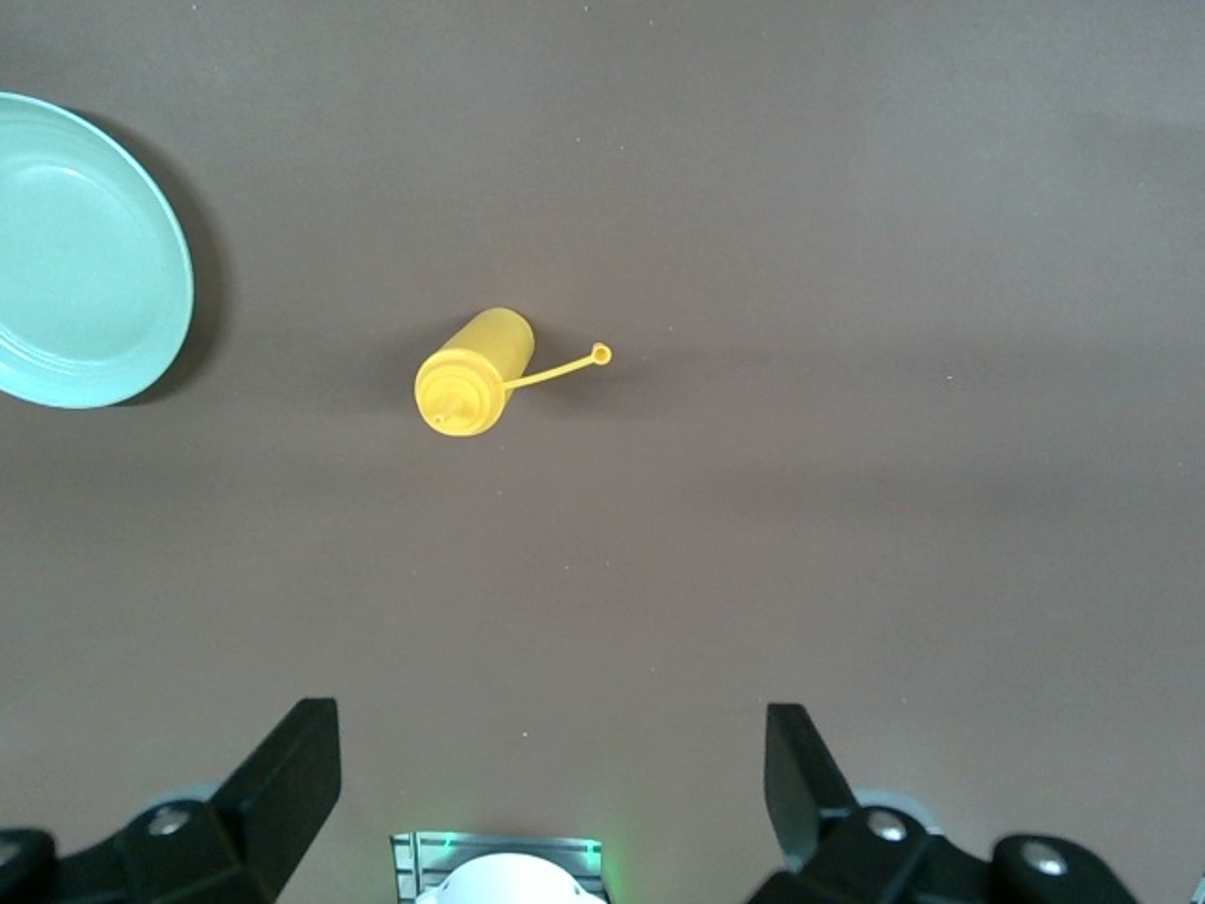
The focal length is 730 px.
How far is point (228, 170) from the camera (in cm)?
47.3
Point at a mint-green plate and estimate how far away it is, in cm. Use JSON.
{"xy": [95, 253], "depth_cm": 48.8}
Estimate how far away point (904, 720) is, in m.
0.62
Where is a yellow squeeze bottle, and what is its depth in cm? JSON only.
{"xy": [465, 381], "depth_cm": 37.0}
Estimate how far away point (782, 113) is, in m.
0.46
